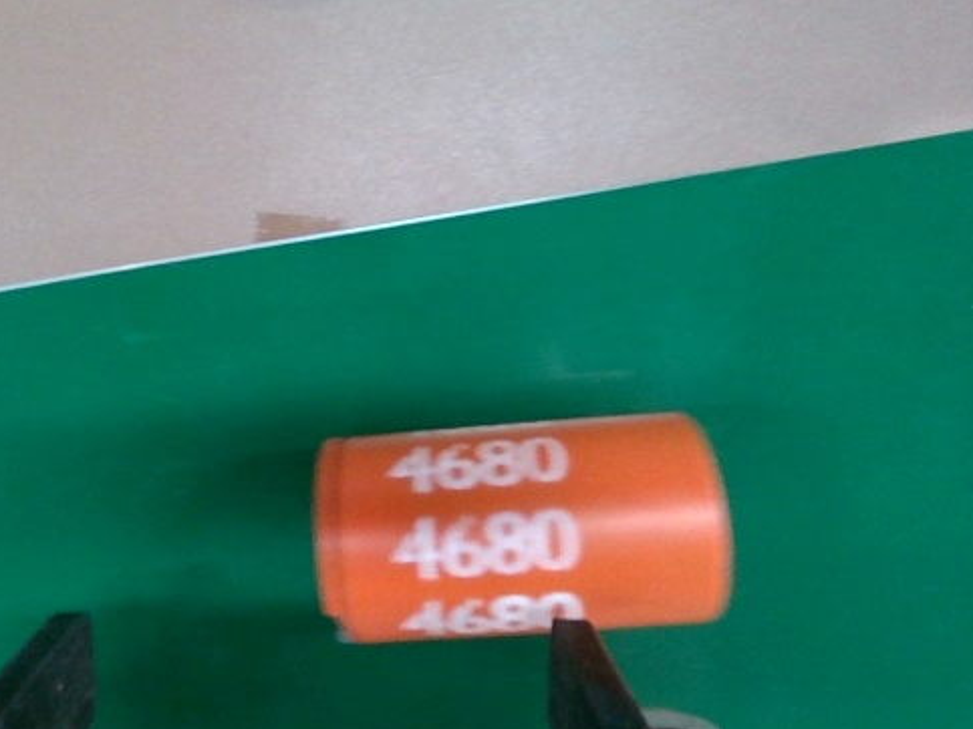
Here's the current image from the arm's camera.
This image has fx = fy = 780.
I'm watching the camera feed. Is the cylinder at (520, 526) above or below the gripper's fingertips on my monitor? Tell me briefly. In the frame, the cylinder at (520, 526) is above the gripper's fingertips.
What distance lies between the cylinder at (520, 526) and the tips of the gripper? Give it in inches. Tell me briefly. The distance separating the cylinder at (520, 526) from the fingertips is 2 inches.
